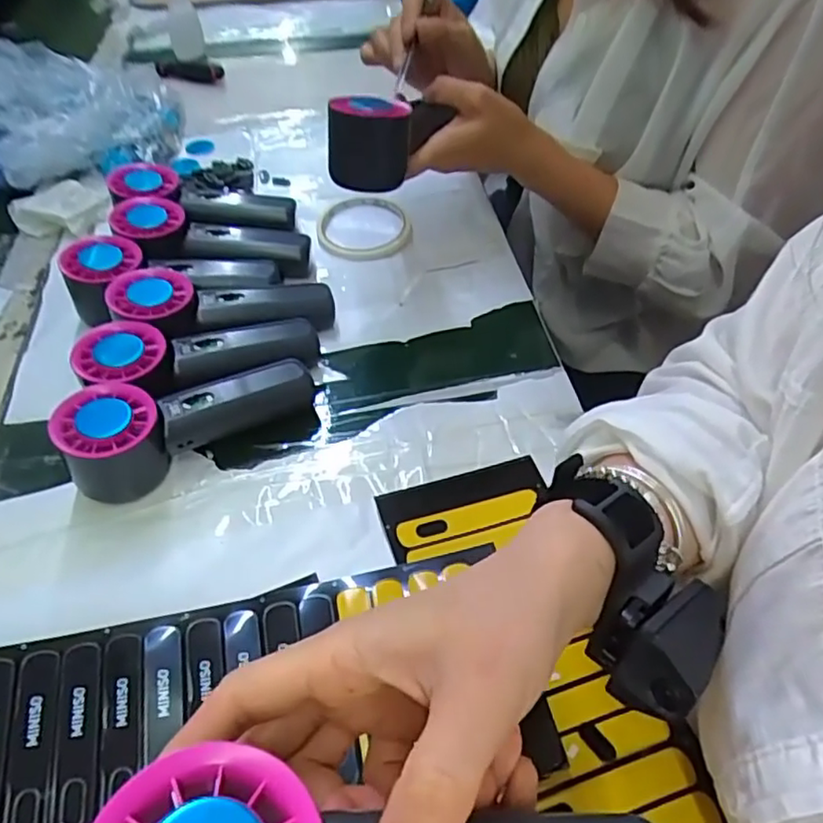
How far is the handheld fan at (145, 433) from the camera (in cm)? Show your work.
Opposite edges: (75, 485), (302, 363)
True size ≈ 16.7 cm
Size in the image = sqrt((302 - 75)^2 + (485 - 363)^2) = 258 px
Focal length ≈ 620 px
Depth = focal length * true size / size in the image = 620 * 16.7 / 258 = 40.1 cm
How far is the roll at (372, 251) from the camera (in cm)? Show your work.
Opposite edges: (316, 228), (412, 229)
True size ≈ 8.8 cm
Size in the image = sqrt((412 - 316)^2 + (229 - 228)^2) = 96 px
Depth = focal length * true size / size in the image = 620 * 8.8 / 96 = 56.8 cm
